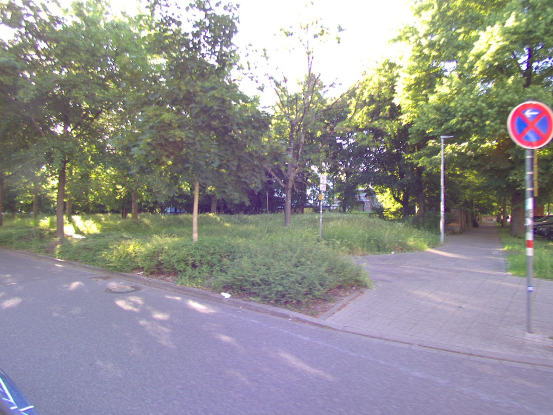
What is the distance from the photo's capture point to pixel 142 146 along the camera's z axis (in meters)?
8.03

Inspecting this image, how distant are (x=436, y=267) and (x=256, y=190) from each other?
510cm

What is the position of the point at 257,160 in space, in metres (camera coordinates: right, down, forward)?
(-0.53, -1.27, 9.55)

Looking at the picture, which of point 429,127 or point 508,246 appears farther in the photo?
point 429,127

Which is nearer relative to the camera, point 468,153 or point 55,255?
point 55,255

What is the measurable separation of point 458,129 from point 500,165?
2593mm

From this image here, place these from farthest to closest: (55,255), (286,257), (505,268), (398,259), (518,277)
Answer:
(55,255) > (398,259) > (505,268) > (518,277) > (286,257)

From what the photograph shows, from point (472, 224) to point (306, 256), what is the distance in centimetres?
3487

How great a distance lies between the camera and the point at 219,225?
21208 mm

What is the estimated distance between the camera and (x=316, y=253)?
22.4 feet

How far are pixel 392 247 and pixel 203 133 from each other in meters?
7.73

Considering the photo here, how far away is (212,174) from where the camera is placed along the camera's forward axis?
8868mm

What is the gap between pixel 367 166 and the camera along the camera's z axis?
33.8m

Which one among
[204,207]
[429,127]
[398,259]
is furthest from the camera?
[204,207]

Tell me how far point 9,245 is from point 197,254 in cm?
1315

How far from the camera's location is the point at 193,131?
25.7 ft

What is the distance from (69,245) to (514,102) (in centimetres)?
1336

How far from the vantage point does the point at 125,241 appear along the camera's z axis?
967 cm

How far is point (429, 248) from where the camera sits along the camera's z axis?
42.4 feet

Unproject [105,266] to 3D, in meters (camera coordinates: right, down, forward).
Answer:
(-4.52, 1.51, 9.09)

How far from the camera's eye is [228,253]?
8.14 metres

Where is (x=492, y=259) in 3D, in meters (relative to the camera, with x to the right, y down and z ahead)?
(6.45, 1.52, 10.42)

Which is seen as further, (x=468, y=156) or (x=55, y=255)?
(x=468, y=156)
